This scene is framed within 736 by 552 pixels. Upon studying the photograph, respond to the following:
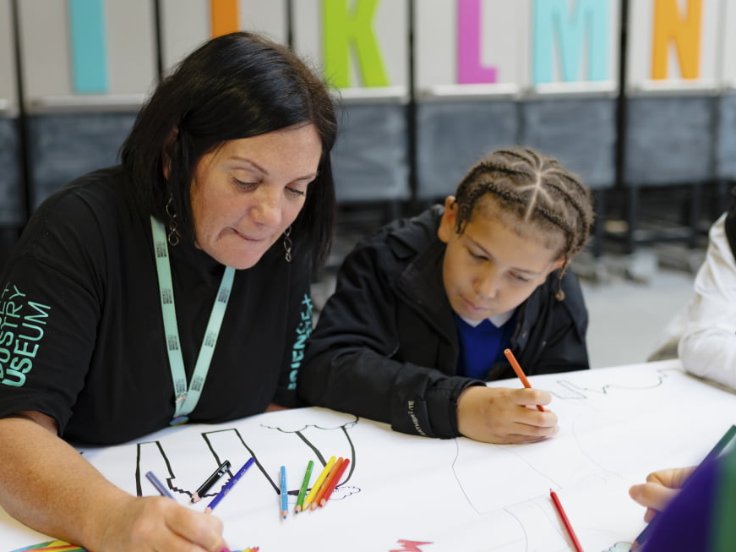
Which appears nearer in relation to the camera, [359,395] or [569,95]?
[359,395]

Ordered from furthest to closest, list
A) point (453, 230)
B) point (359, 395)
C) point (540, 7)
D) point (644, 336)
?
point (540, 7) > point (644, 336) > point (453, 230) > point (359, 395)

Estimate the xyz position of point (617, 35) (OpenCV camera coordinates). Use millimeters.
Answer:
(1407, -1355, 4571)

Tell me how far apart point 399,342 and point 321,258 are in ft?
0.78

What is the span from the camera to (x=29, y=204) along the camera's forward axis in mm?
3827

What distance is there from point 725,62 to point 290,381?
434 centimetres

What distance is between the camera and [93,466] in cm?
99

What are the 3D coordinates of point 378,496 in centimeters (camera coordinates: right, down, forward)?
(1, 26, 96)

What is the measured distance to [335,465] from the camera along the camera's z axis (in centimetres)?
103

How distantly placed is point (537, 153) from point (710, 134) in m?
3.74

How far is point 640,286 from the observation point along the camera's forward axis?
452 centimetres

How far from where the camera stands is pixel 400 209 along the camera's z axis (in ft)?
14.8

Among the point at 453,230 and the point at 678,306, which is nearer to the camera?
the point at 453,230

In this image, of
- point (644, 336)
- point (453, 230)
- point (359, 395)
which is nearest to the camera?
point (359, 395)

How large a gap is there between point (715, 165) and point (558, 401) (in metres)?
4.03

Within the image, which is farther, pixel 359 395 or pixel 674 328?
pixel 674 328

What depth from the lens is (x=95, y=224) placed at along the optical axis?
1072 millimetres

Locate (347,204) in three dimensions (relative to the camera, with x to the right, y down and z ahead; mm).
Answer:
(-112, -397, 4497)

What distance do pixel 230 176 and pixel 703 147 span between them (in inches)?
170

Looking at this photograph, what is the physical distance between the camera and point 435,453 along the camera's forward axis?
1083mm

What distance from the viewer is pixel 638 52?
4609 mm

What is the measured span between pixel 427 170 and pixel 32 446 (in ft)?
11.5

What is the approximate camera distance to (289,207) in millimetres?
1101
